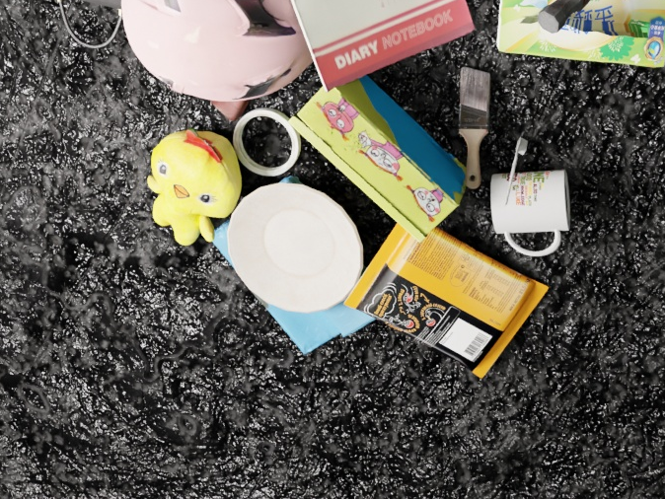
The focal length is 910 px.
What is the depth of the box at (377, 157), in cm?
112.4
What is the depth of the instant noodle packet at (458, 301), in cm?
119.6
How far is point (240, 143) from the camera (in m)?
1.210
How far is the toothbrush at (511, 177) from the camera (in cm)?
106.1
